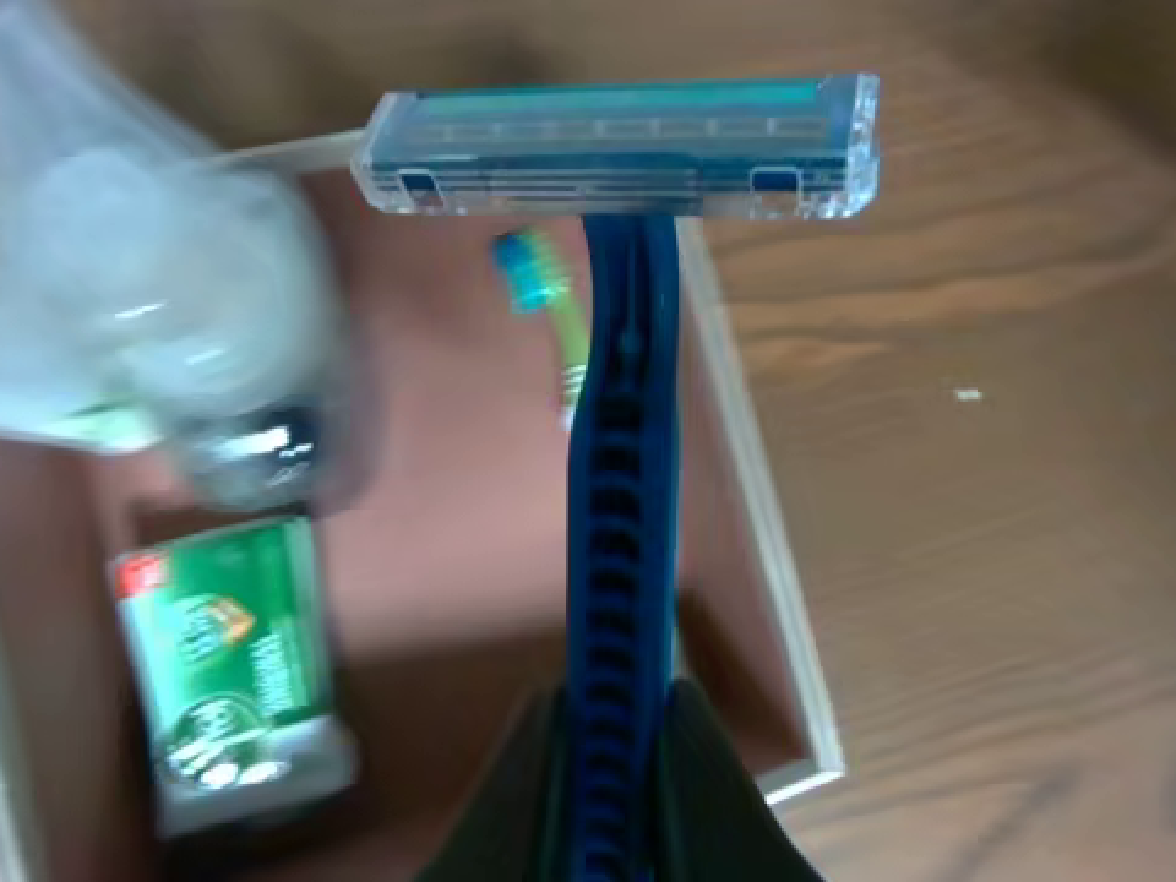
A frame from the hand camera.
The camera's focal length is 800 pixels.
Q1. In standard image coordinates, where y grows downward, which of the toothbrush near x=532, y=275 or the green packet near x=231, y=662 has the larger y value?
A1. the green packet

Q2. If the green packet near x=231, y=662 got shoved away from the toothbrush near x=532, y=275, would it move to the right from the camera's view?
A2. no

Q3. Using the usual image convention with the origin at the top-left corner, which has a greater row index: the toothbrush near x=532, y=275 or the green packet near x=231, y=662?
A3. the green packet

